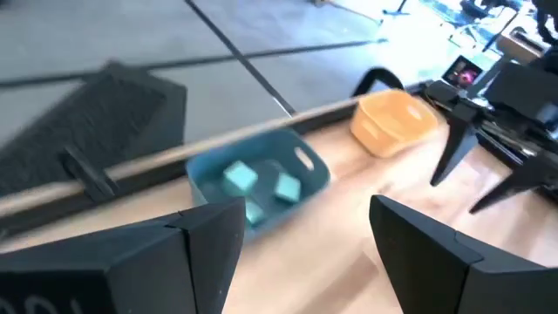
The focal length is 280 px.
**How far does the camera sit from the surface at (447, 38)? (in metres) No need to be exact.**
3.88 metres

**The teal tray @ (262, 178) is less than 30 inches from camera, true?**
yes

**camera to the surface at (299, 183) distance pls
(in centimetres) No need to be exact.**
37 centimetres

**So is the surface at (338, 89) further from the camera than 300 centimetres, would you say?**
no

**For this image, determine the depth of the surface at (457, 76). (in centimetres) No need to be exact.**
236 centimetres

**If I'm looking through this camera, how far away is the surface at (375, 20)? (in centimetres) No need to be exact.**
370 centimetres

